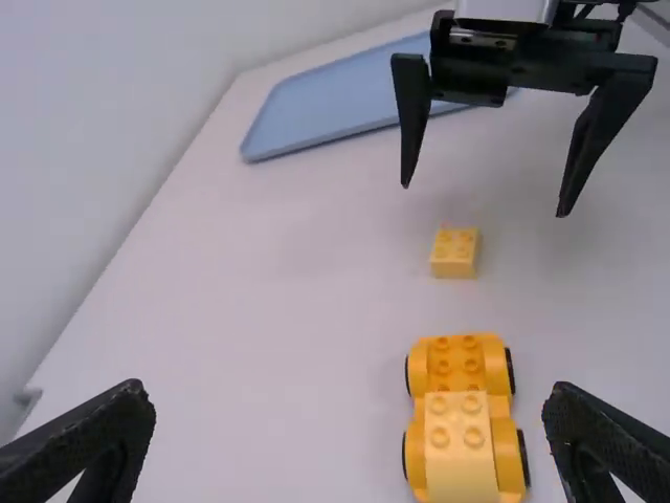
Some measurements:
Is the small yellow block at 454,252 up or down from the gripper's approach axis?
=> down
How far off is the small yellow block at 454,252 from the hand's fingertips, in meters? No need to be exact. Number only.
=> 0.23
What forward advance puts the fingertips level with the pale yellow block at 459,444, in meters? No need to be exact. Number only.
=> 0.06
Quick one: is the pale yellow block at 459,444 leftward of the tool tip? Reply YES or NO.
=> NO
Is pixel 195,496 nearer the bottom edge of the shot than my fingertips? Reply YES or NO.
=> YES
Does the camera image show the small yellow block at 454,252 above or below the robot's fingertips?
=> above
